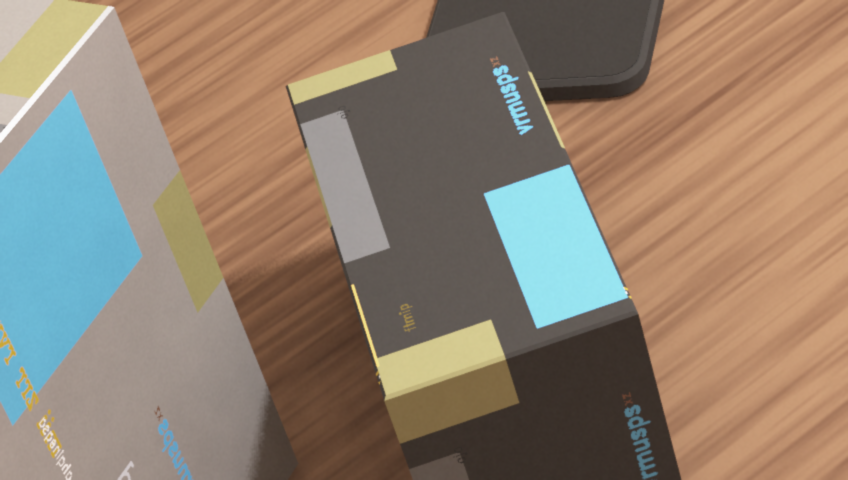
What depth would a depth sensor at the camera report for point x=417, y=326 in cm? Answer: Close to 61.6 cm.
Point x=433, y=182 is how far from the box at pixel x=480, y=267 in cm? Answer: I get 3.6 cm.
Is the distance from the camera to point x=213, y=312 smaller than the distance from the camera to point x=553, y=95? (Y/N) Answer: Y.
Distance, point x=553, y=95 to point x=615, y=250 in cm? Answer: Around 7.0 cm.
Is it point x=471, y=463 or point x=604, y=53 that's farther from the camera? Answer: Point x=604, y=53, it's more distant.
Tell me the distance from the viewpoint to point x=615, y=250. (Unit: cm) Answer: 72.3 cm, roughly.
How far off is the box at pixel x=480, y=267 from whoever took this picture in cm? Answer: About 62.6 cm from the camera.
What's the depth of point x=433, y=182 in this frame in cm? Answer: The depth is 65.3 cm.
